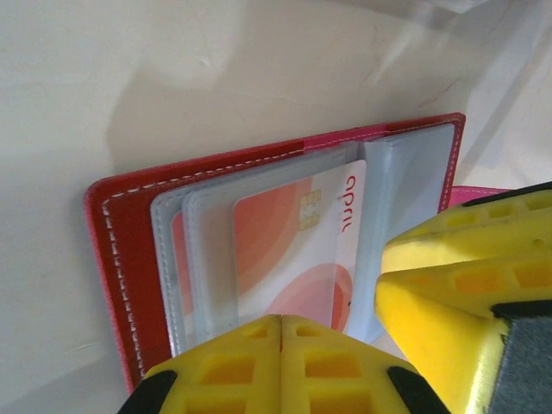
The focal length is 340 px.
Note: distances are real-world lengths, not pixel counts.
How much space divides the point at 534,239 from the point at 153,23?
0.11 metres

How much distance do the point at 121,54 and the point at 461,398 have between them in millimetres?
104

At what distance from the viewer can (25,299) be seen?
6.5 centimetres

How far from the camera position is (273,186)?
0.288ft

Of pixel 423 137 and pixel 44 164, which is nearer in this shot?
pixel 44 164

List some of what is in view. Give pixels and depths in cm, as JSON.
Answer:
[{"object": "red-and-white credit card", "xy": [293, 251], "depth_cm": 10.0}]

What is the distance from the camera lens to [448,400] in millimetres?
82

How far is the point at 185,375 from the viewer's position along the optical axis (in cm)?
6.3

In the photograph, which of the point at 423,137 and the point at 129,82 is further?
the point at 423,137

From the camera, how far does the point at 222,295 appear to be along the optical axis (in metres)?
0.09

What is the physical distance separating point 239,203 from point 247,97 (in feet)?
0.09

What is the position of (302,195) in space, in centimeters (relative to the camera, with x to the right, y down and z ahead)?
(0.7, -0.3, 9.5)

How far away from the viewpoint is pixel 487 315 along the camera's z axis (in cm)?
7.1

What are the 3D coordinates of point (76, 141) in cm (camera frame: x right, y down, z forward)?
(-3.7, -1.2, 6.2)

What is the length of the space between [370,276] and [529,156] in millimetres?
226

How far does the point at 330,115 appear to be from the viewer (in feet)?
0.34

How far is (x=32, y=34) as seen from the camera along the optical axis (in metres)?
0.05

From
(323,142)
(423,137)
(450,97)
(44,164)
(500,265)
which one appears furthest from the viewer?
(450,97)
